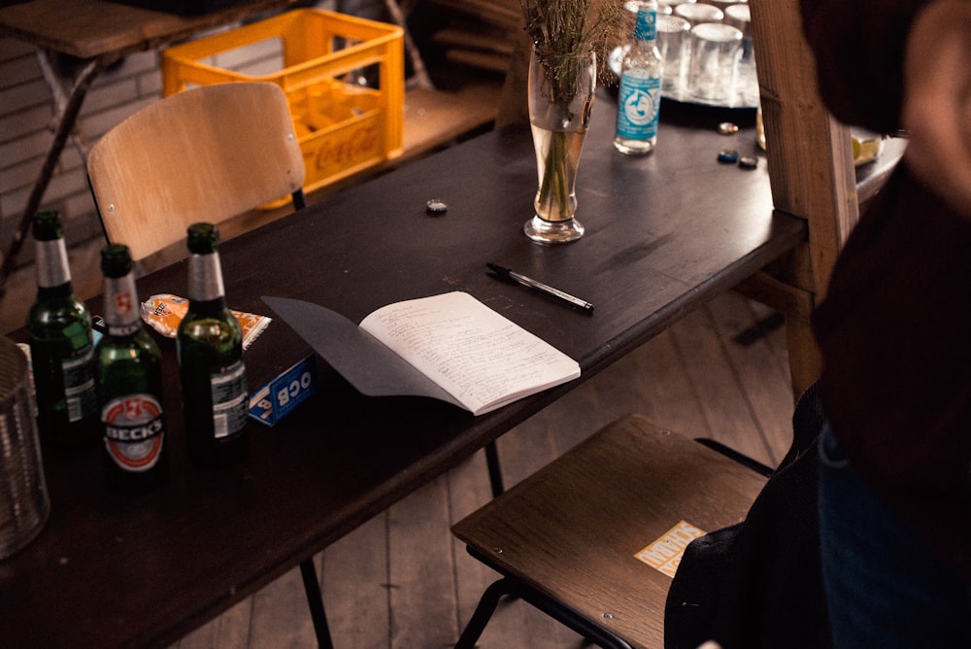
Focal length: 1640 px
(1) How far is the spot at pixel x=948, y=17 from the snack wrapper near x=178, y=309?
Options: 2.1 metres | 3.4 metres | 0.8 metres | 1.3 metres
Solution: 0.8 metres
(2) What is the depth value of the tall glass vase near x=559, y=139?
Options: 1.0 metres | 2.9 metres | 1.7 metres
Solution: 1.7 metres
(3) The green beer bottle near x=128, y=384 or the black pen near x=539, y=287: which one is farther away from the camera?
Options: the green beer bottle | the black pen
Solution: the black pen
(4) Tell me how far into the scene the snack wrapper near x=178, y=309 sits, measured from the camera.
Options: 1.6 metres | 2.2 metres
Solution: 1.6 metres
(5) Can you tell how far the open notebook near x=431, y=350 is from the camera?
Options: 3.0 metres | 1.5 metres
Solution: 1.5 metres
